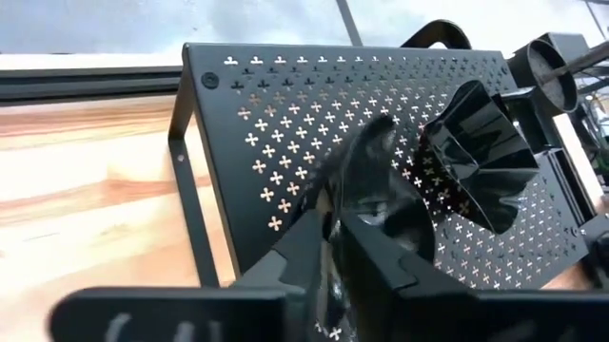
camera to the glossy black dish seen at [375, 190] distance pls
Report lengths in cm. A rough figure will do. 16 centimeters
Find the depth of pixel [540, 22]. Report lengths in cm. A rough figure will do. 274 centimeters
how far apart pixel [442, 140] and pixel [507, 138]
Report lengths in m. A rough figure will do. 0.06 meters
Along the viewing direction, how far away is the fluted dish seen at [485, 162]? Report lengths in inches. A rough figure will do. 9 inches
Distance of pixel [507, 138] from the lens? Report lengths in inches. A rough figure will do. 9 inches
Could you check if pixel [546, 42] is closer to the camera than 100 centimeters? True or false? true
